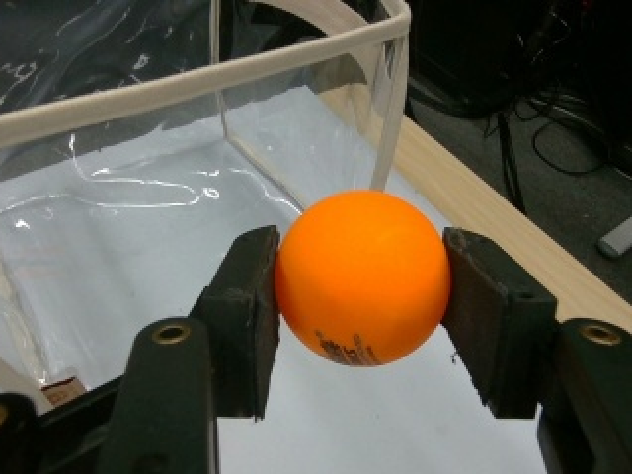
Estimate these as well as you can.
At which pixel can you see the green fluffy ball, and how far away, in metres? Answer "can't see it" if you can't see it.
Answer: can't see it
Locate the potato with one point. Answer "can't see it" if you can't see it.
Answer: can't see it
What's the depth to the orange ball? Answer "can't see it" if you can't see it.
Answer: 0.071 m
